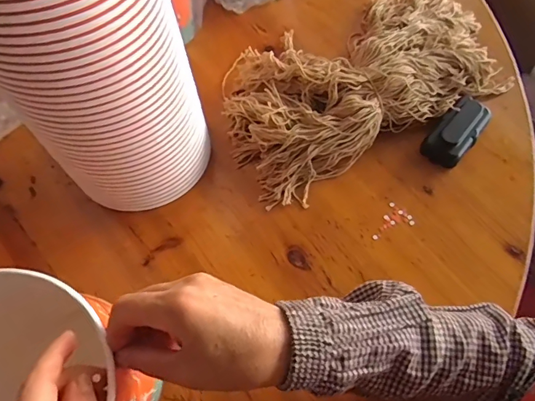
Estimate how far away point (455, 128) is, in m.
0.50
